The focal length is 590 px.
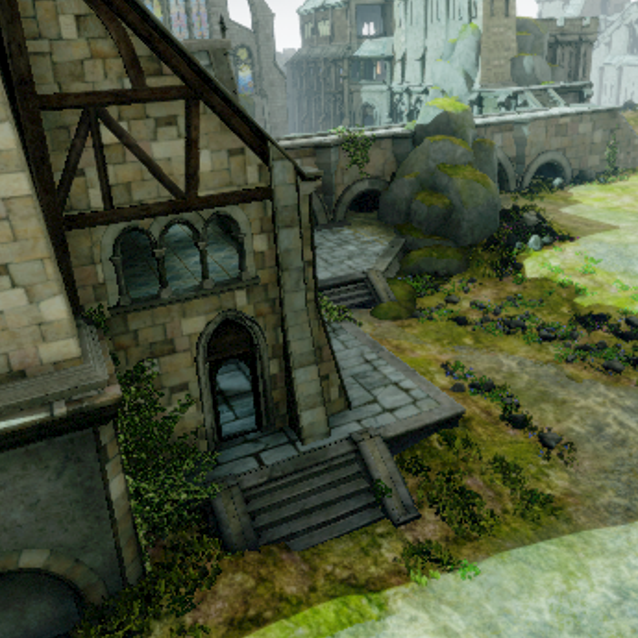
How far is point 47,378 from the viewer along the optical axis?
10.4 m

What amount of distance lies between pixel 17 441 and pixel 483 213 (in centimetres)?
2508

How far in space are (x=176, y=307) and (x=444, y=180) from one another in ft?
69.1

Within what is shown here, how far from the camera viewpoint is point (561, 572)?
1304 centimetres

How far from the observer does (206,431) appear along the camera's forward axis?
50.3ft

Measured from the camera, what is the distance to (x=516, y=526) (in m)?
14.3

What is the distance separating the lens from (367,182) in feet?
113

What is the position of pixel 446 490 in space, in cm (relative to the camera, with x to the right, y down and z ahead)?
(317, 417, 1510)

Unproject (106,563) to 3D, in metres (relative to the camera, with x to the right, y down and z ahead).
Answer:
(-4.09, 4.61, 11.96)

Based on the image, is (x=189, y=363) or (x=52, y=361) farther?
(x=189, y=363)

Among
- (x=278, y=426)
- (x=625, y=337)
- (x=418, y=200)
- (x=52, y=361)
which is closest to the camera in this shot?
(x=52, y=361)

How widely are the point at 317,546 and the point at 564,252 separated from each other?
798 inches

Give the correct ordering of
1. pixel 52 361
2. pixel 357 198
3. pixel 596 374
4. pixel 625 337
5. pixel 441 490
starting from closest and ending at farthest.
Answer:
pixel 52 361 → pixel 441 490 → pixel 596 374 → pixel 625 337 → pixel 357 198

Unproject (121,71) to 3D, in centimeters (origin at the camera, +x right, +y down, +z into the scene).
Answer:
(-398, -503, 1153)

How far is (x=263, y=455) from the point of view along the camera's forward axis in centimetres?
1532

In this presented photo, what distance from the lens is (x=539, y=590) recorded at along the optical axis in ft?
41.6

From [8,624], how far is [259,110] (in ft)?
192

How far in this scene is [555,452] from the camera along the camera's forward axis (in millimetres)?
16694

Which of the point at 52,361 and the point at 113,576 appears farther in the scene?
the point at 113,576

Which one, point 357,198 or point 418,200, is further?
point 357,198

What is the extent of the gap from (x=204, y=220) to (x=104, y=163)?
8.05 ft

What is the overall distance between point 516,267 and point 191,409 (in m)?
18.3

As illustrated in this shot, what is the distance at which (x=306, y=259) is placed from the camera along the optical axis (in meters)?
14.7
